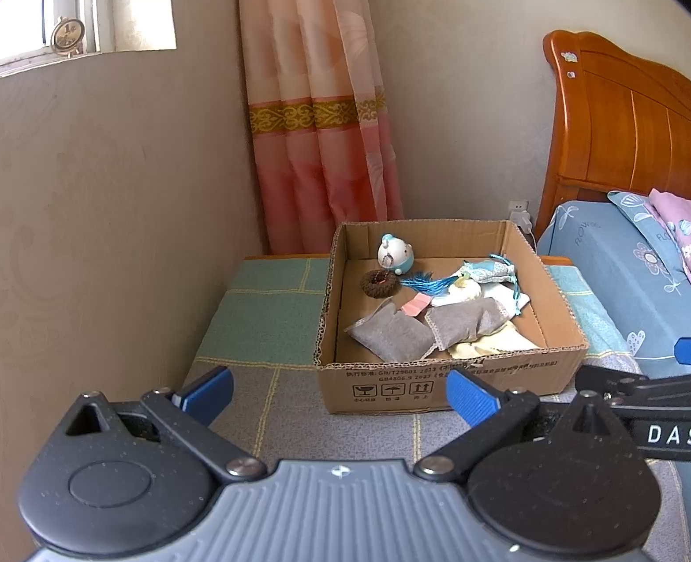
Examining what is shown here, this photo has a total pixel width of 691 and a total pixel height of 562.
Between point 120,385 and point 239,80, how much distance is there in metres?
0.609

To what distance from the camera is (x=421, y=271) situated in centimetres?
44.6

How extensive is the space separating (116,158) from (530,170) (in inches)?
49.43

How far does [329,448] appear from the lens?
27.1 cm

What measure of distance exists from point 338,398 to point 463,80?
1.049 metres

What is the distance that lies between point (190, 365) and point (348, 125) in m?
0.553

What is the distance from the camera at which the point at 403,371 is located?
0.824 ft

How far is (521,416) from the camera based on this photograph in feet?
0.251

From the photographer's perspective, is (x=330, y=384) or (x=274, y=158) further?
(x=274, y=158)

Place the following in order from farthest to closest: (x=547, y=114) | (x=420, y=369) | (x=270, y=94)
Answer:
1. (x=547, y=114)
2. (x=270, y=94)
3. (x=420, y=369)

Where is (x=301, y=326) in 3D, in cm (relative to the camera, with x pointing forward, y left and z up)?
(39.6, 5.3, -5.5)

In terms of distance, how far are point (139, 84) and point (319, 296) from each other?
354 millimetres

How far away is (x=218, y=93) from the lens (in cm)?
47.9

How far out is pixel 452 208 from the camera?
1.169 meters

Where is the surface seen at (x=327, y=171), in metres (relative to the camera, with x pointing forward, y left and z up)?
(0.686, 0.038, 0.237)

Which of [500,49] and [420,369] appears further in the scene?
[500,49]

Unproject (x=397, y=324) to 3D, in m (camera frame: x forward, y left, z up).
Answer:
(0.339, -0.055, -0.045)

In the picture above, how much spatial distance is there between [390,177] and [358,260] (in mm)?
461

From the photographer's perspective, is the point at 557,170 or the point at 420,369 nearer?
the point at 420,369

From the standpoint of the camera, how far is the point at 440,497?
5.1 centimetres

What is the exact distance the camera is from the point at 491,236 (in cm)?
44.6

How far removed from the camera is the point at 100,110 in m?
0.213

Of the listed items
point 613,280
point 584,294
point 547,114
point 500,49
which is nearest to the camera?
point 584,294
